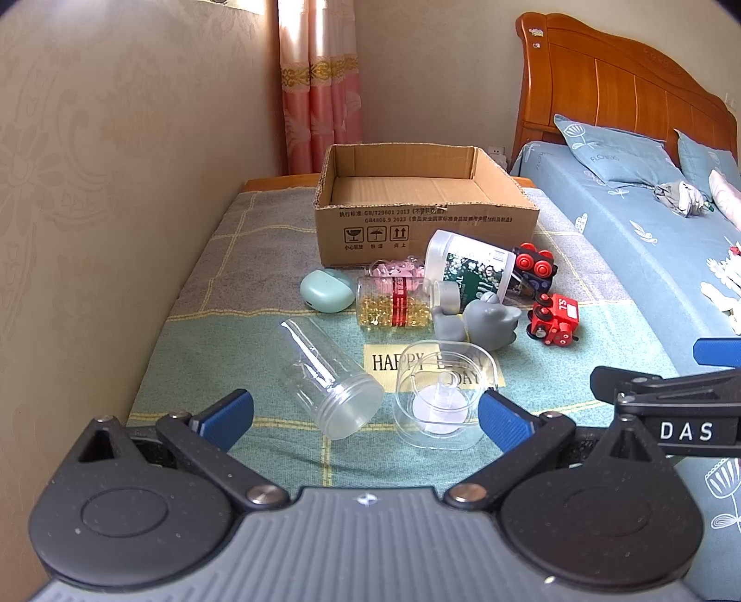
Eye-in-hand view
(1) Can you confirm whether the smooth mint case at column 327, row 291 is wider than 100 millimeters?
(a) Yes (b) No
Solution: (b)
(2) How should the smooth mint case at column 327, row 291 be displaced, using the camera's left/right, up/down and forward/back directions, so that it sits where the open corrugated box at column 426, row 218 is?
(a) 102 millimeters right; 78 millimeters down; 16 millimeters forward (b) 102 millimeters left; 78 millimeters down; 16 millimeters forward (c) 102 millimeters right; 78 millimeters up; 16 millimeters forward (d) 102 millimeters left; 78 millimeters up; 16 millimeters forward
Solution: (c)
